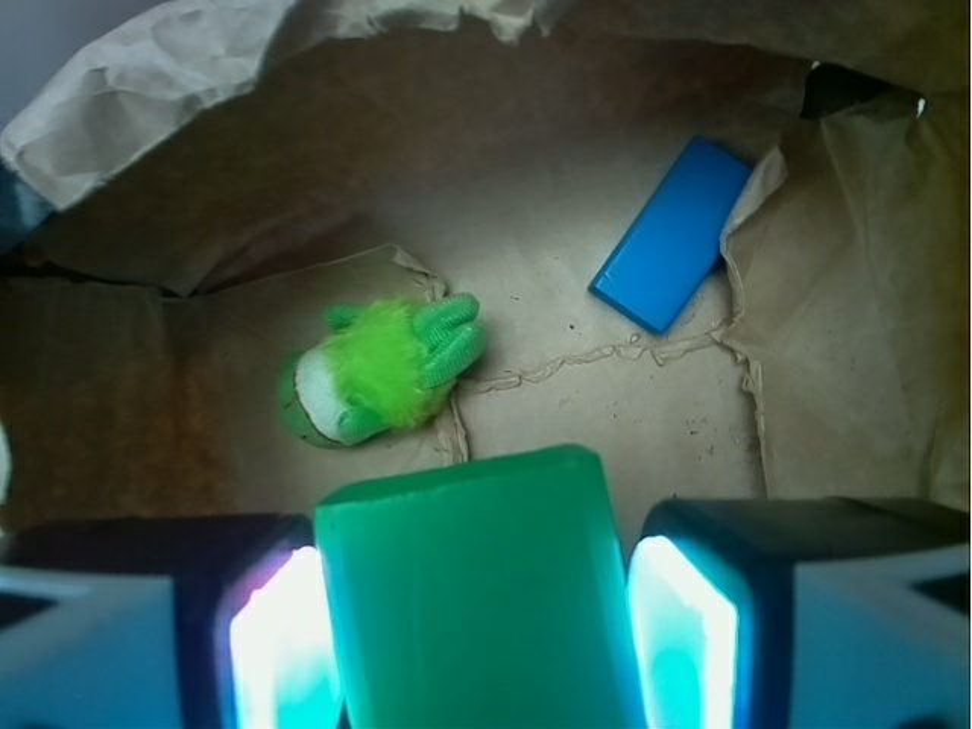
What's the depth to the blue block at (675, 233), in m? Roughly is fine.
0.18 m
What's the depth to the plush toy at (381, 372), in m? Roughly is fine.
0.16 m
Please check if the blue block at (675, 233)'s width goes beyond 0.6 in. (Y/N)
Y
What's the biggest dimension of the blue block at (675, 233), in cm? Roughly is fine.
7 cm
